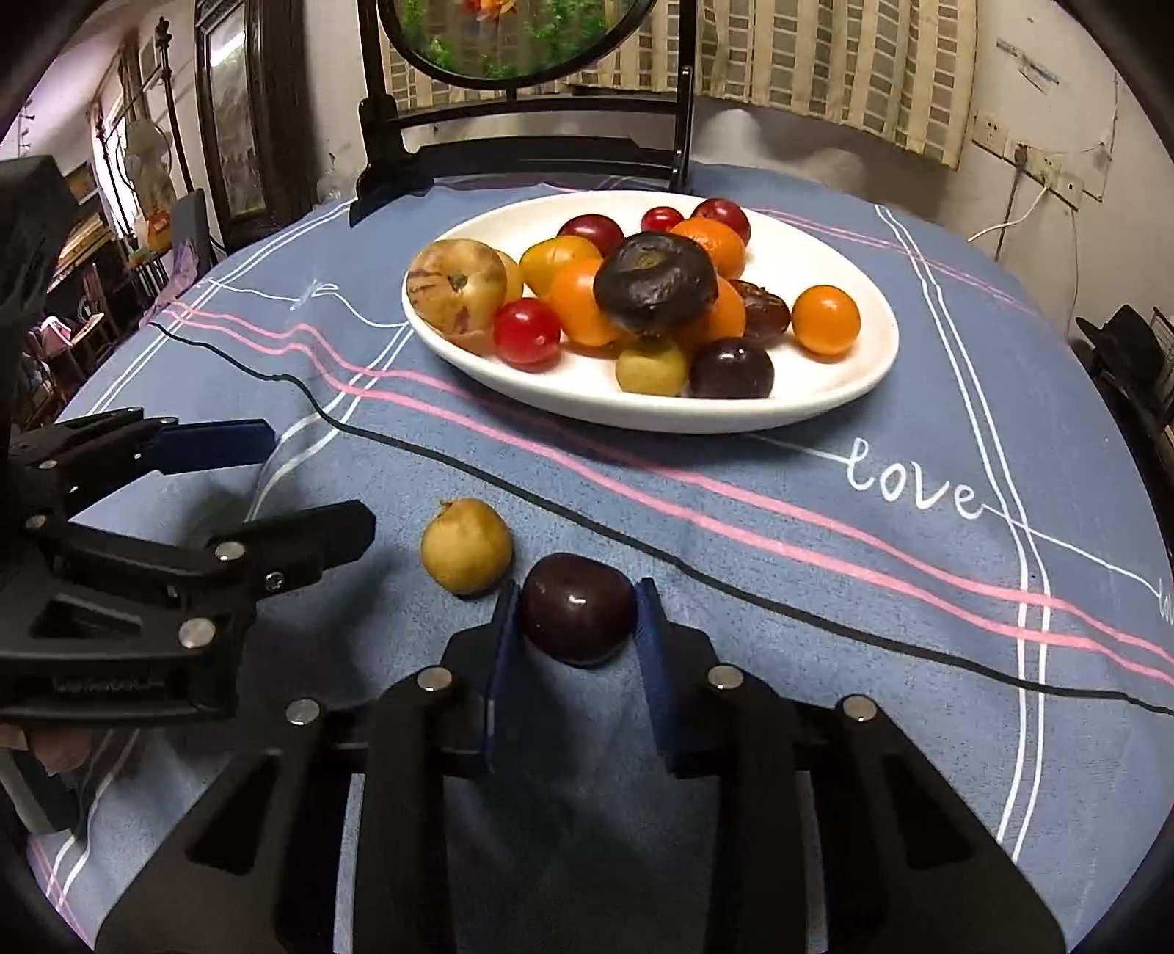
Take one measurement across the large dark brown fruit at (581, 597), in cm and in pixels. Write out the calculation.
Actual size ≈ 2.8 cm
Edge pixels: (560, 660), (594, 560)
Apparent size = √((594 − 560)² + (660 − 560)²) = 106 px
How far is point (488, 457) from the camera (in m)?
0.161
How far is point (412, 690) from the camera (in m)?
0.073
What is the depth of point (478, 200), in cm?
37.2
